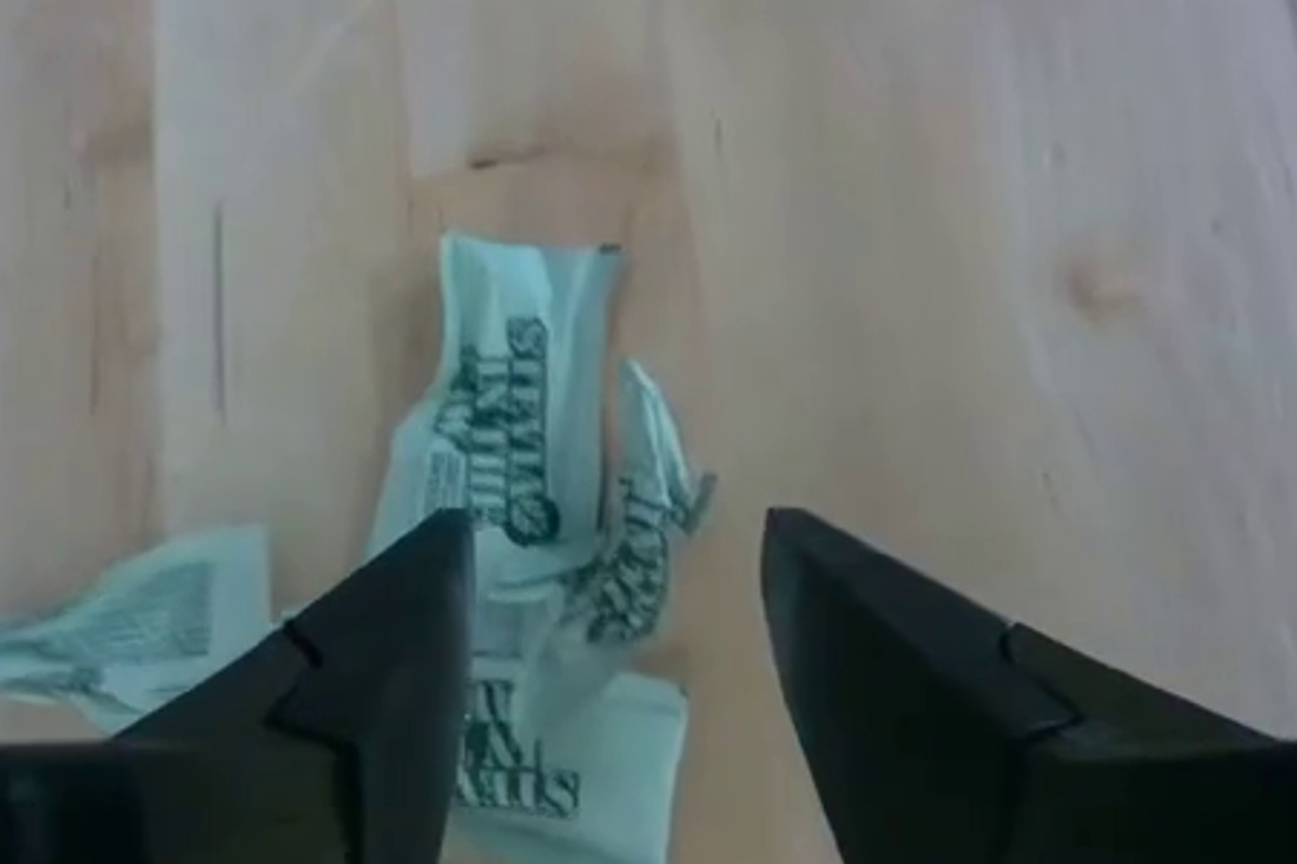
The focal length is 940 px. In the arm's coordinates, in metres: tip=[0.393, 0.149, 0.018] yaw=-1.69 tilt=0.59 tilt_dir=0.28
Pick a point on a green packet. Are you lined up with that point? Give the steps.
Green packet: at (494, 443)
Going straight down, the gripper lands at: (665, 560)
Gap right in the picture ~ -0.025 m
Gap up in the picture ~ 0.017 m
Picture right, in the arm's axes = (cos(yaw), sin(yaw)) = (cos(-1.69), sin(-1.69)) = (-0.119, -0.993)
Picture up, in the arm's axes = (-sin(yaw), cos(yaw)) = (0.993, -0.119)
Move = gap right * picture right + gap up * picture up = -0.025 * (-0.119, -0.993) + 0.017 * (0.993, -0.119) = (0.020, 0.023) m
Target = tip + move = (0.393, 0.149) + (0.020, 0.023) = (0.413, 0.172) m
Distance to move = sqrt(0.020**2 + 0.023**2) = 0.030 m
Lined up (within 0.02 m)? 0.030 >= 0.02, so no
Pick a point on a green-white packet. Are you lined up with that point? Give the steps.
Green-white packet: at (170, 618)
Going straight down, the gripper lands at: (665, 560)
Gap right in the picture ~ -0.075 m
Gap up in the picture ~ -0.009 m
Picture right, in the arm's axes = (cos(yaw), sin(yaw)) = (cos(-1.69), sin(-1.69)) = (-0.119, -0.993)
Picture up, in the arm's axes = (-sin(yaw), cos(yaw)) = (0.993, -0.119)
Move = gap right * picture right + gap up * picture up = -0.075 * (-0.119, -0.993) + (-0.009) * (0.993, -0.119) = (0.000, 0.076) m
Target = tip + move = (0.393, 0.149) + (0.000, 0.076) = (0.393, 0.225) m
Distance to move = sqrt(0.000**2 + 0.076**2) = 0.076 m
Lined up (within 0.02 m)? 0.076 >= 0.02, so no
